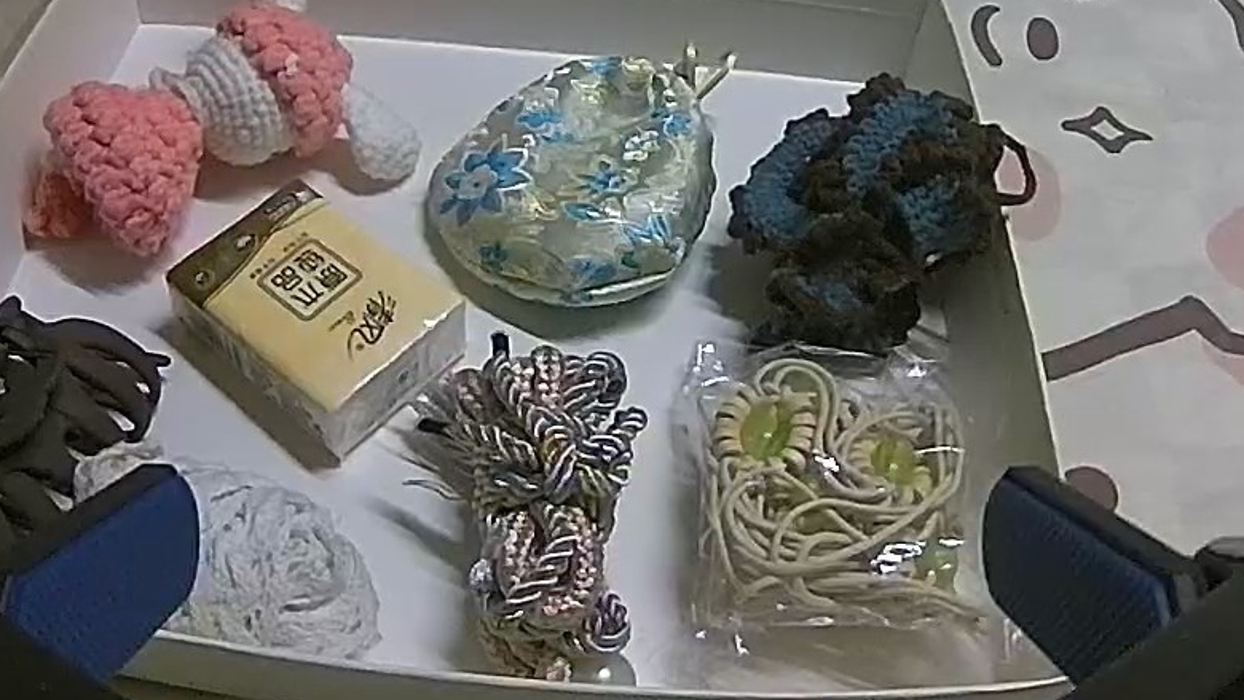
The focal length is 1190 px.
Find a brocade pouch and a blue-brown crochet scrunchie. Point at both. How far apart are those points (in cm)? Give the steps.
Brocade pouch: pixel (571, 185), depth ≈ 35.5 cm
Blue-brown crochet scrunchie: pixel (873, 216), depth ≈ 32.0 cm
Gap in the image plane ≈ 8.3 cm
Depth gap = 35.5 - 32.0 = 3.5 cm
Straight-line distance = √(gap in the image plane² + depth gap²) = √(8.3² + 3.5²) = 9.0 cm
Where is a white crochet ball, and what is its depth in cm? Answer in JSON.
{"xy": [273, 549], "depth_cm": 25.4}
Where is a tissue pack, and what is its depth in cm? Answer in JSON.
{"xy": [316, 319], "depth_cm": 31.6}
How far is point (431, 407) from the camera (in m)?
0.323
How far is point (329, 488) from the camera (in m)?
0.309
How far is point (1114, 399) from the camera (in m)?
0.339
